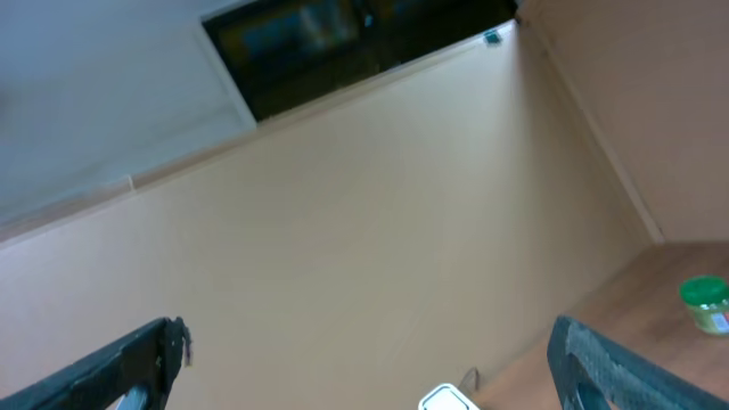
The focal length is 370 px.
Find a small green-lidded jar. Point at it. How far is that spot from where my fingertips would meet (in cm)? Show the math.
Where the fingertips would meet: at (361, 336), depth ≈ 9.5 cm
Small green-lidded jar: at (705, 306), depth ≈ 63.6 cm
Forward = object depth − fingertip depth = 63.6 − 9.5 = 54.1 cm
Right of the fingertips ≈ 59.3 cm
Down from the fingertips ≈ 14.2 cm
Distance = √(forward² + right² + down²) = √(54.1² + 59.3² + 14.2²) = 81.5 cm
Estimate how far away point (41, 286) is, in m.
0.667
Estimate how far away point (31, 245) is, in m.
0.671
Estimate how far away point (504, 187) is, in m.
0.961
